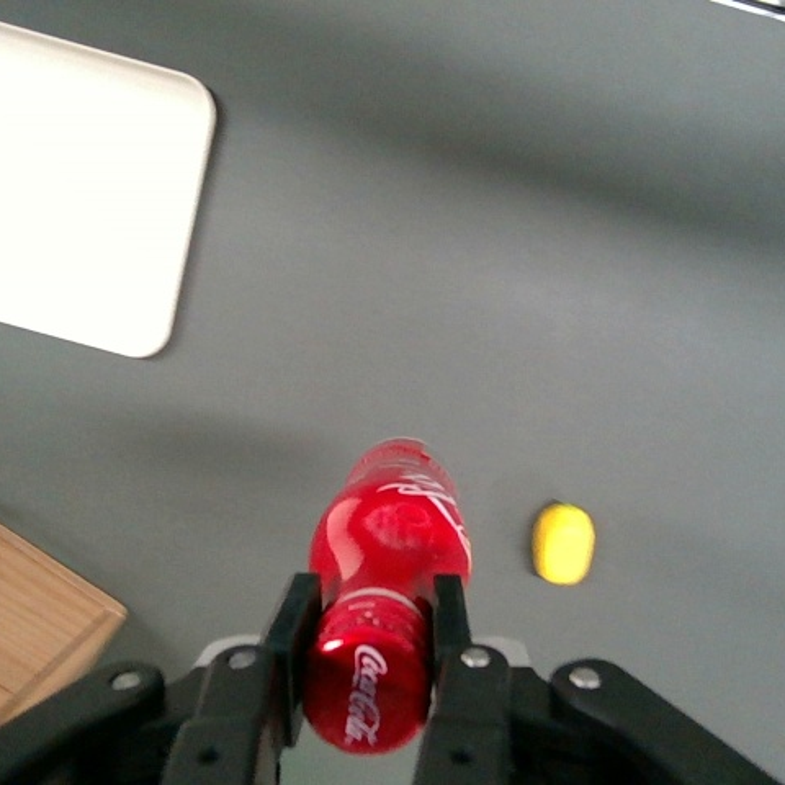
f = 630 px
the red round cap at (368, 671) camera distance:
118 millimetres
the red round cap at (368, 671) grasp width:
24 millimetres
